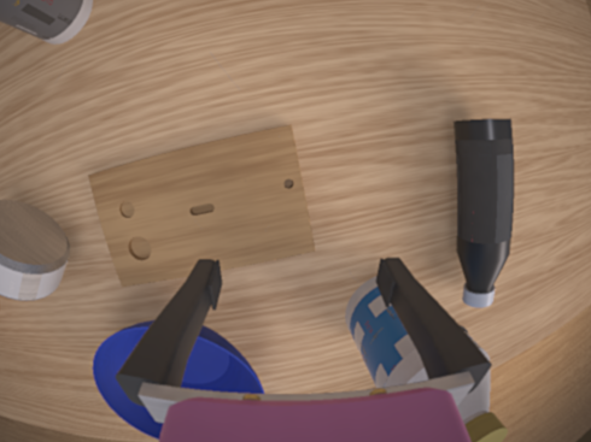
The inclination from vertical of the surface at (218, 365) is 90 degrees.
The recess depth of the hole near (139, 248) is 0.6 centimetres.
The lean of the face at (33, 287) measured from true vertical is 31 degrees.
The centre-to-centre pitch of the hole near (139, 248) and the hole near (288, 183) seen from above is 12.1 centimetres.
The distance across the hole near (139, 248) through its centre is 1.9 centimetres.
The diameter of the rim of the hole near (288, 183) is 0.7 centimetres.
